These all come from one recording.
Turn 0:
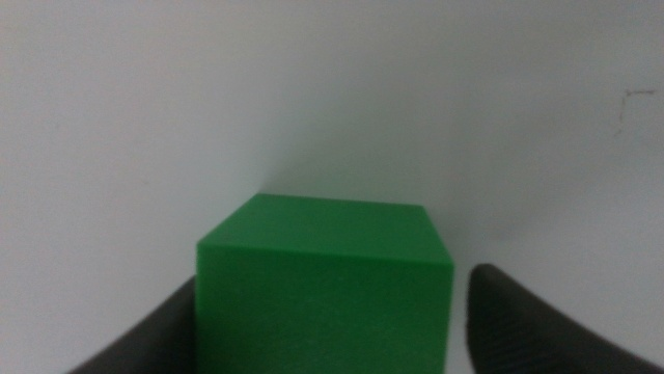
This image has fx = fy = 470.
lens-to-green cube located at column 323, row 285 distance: 0.098 m
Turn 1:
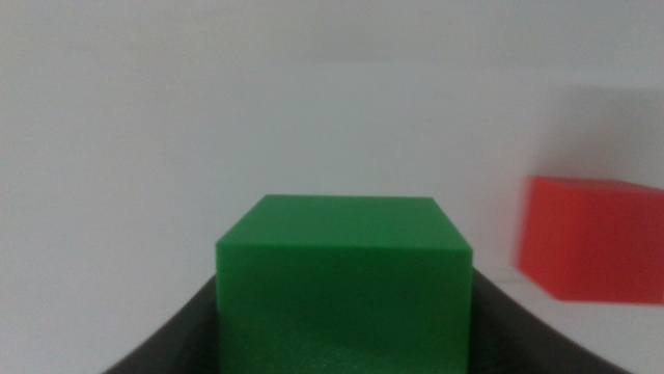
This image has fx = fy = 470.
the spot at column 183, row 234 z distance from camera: 0.248 m
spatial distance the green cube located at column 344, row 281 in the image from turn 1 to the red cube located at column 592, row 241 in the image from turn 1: 0.147 m
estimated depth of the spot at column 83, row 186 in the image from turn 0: 0.160 m
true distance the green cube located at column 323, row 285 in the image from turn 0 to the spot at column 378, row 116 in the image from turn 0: 0.071 m
